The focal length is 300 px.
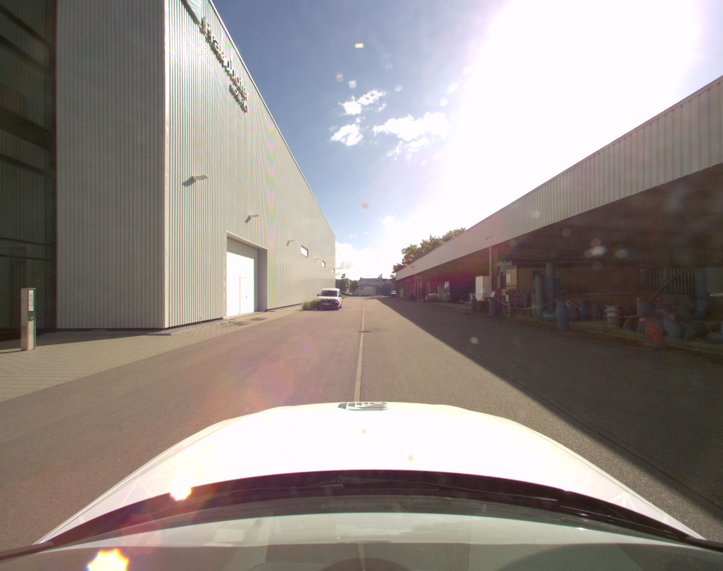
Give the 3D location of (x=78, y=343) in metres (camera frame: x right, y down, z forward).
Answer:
(-7.88, 1.60, 8.20)

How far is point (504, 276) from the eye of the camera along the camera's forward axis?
2040 cm

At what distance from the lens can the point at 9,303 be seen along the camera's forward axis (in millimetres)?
10363

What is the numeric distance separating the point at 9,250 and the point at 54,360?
7787 millimetres

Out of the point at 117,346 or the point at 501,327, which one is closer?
the point at 117,346

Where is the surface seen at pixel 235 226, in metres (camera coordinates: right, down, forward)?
(-6.77, -3.12, 16.01)

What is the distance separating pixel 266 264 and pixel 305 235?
14.2 meters

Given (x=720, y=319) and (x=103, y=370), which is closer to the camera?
(x=103, y=370)

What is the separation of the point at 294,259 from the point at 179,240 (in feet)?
59.7

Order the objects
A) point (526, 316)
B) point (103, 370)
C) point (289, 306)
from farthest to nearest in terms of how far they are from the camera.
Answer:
point (289, 306), point (526, 316), point (103, 370)

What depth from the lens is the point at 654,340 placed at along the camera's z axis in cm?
704

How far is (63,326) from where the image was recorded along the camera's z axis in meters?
10.3

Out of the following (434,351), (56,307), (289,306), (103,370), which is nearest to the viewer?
(103,370)

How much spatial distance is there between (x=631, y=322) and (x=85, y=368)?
45.9 ft

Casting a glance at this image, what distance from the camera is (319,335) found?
413 inches

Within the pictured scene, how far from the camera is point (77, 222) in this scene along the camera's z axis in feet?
34.1

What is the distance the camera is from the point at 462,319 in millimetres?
14813

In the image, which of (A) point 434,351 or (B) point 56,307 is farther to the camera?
(B) point 56,307

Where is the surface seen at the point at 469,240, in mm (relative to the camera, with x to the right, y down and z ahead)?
(7515, -3083, 20903)

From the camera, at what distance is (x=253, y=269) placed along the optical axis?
20.3 metres

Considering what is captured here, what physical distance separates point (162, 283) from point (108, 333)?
7.83 ft

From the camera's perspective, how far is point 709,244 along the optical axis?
750 inches

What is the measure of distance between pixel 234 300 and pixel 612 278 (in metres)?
22.7
